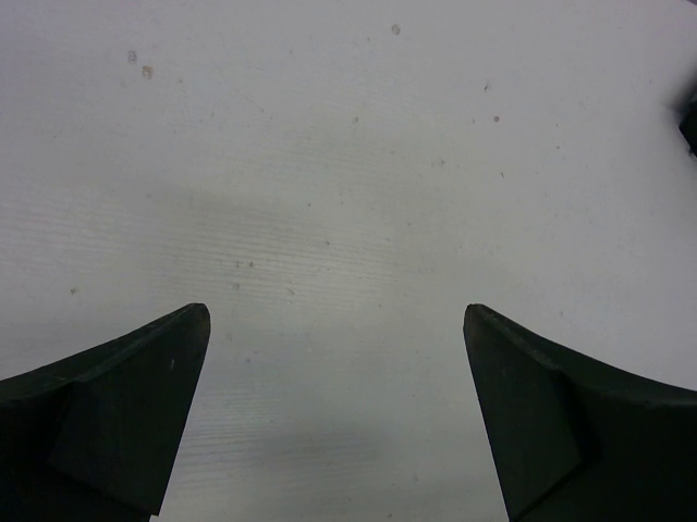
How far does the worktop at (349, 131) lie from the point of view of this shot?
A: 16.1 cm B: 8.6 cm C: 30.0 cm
C
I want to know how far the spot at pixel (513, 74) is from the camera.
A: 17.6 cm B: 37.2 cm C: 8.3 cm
B
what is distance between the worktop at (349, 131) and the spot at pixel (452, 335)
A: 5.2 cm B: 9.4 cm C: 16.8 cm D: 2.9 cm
C
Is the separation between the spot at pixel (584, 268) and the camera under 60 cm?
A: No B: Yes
B
